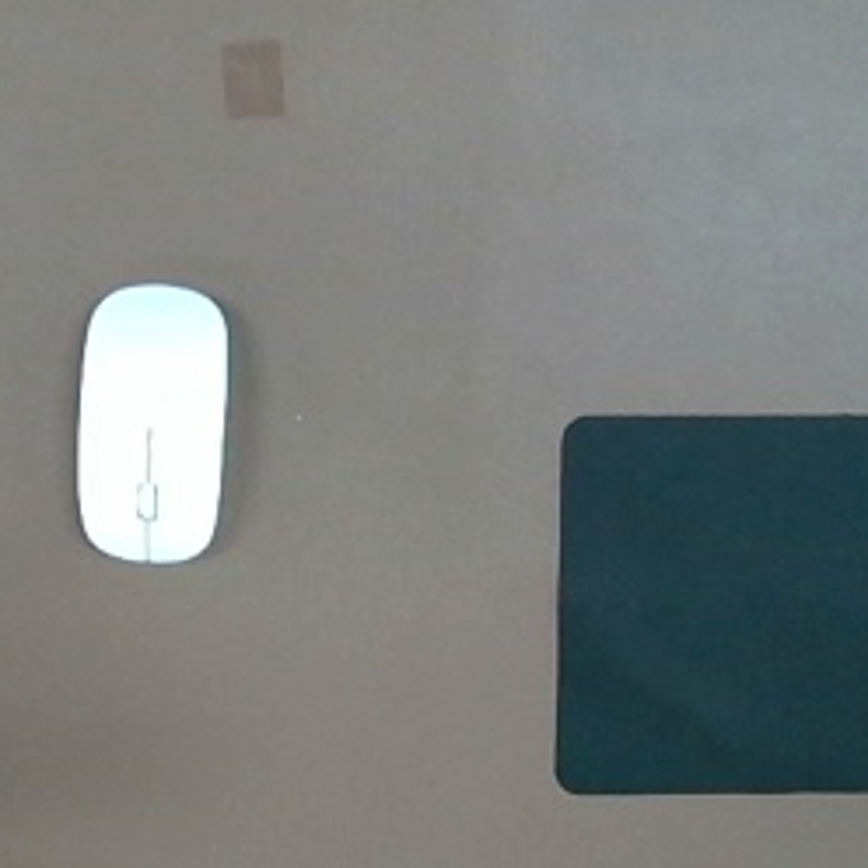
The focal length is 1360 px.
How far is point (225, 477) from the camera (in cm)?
56.2
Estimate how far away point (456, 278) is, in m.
0.554
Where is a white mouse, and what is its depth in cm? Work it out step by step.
Pixel: (152, 365)
Edge pixels: (152, 285), (152, 561)
Size in pixels = 561 - 285 = 276 px
Real size: about 11.2 cm
Distance from the camera = focal length * real size / size in pixels = 1360 * 11.2 / 276 = 55.2 cm
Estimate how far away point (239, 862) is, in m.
0.581
